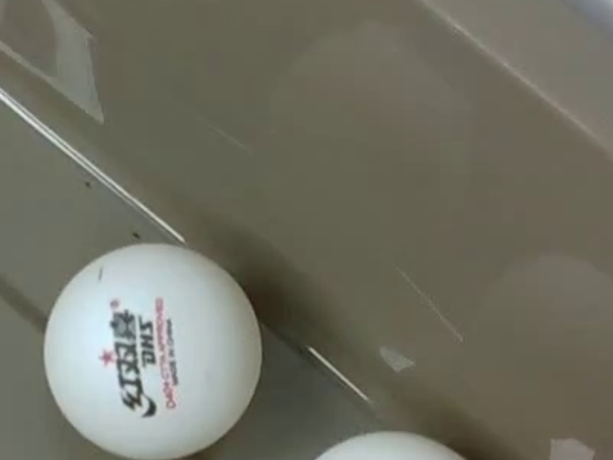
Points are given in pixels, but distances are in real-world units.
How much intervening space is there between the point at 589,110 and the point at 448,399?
88 mm

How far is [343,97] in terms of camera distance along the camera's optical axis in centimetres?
23.0

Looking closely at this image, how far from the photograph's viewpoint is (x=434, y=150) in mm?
226

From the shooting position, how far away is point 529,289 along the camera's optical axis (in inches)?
9.38

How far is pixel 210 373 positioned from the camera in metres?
0.245

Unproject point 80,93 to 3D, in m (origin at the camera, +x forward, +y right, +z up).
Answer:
(0.279, -0.045, 0.027)

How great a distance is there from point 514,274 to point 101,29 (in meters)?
0.087

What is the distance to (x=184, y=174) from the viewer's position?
0.914ft

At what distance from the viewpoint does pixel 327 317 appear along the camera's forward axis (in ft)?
0.923

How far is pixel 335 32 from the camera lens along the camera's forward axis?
21.9 centimetres

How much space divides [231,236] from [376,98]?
67 mm

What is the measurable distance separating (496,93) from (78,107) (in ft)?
0.347

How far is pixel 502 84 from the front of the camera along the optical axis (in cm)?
20.6

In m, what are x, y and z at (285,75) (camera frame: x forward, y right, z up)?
(0.235, -0.004, 0.025)

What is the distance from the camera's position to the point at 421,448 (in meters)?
0.249

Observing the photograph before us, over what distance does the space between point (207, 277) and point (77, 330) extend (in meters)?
0.028

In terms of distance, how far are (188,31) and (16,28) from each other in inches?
2.07

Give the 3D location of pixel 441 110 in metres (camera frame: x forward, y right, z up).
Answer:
(0.218, 0.020, 0.018)
